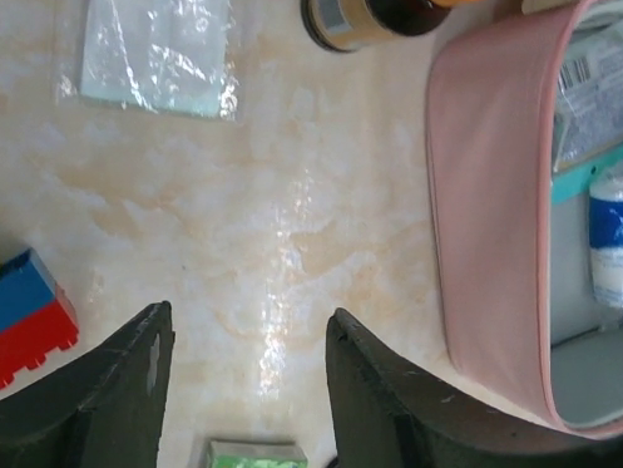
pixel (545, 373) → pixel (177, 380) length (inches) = 7.4
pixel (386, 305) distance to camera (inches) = 13.2
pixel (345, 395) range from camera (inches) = 4.6
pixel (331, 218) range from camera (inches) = 12.1
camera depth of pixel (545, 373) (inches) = 11.2
